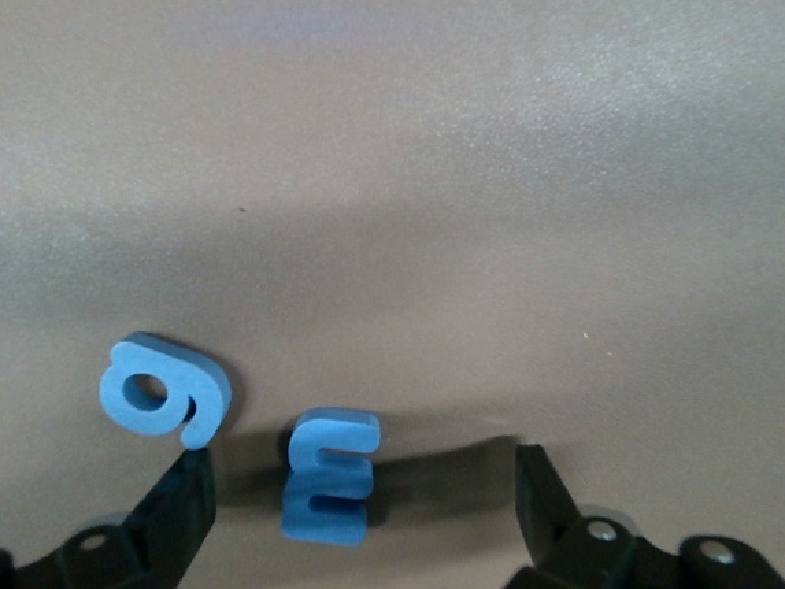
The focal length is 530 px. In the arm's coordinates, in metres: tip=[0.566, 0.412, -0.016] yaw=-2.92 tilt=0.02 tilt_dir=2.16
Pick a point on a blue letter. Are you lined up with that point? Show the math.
Blue letter: at (329, 471)
Where the gripper would land: (365, 455)
Offset right in the image ≈ -0.008 m
Offset up in the image ≈ 0.005 m, after correcting for the viewing angle (in raw pixels, the point is below the landing spot)
Image right, in the arm's axes = (cos(yaw), sin(yaw)) = (cos(-2.92), sin(-2.92)) = (-0.976, -0.220)
Image up, in the arm's axes = (-sin(yaw), cos(yaw)) = (0.220, -0.976)
Move = offset right · image right + offset up · image up = -0.008 · (-0.976, -0.220) + 0.005 · (0.220, -0.976) = (0.009, -0.003) m
New position = tip + move = (0.566, 0.412) + (0.009, -0.003) = (0.575, 0.409) m
Distance to move = √(0.009² + (-0.003)²) = 0.009 m
Lined up (within 0.02 m)? 0.009 < 0.02, so yes
